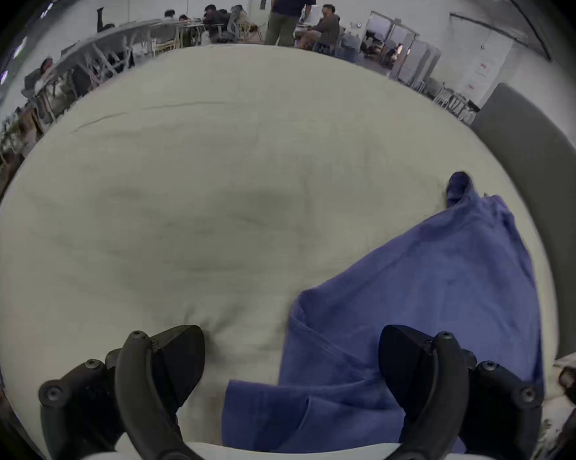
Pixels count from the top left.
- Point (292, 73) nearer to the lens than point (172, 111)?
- no
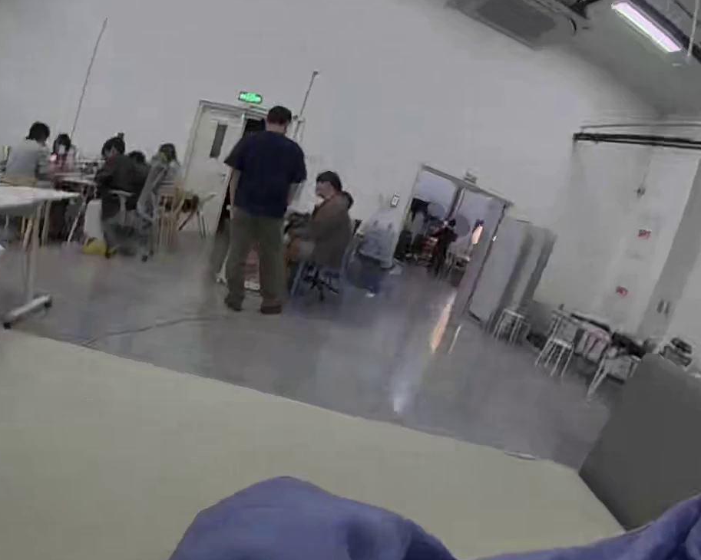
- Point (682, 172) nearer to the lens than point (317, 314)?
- no
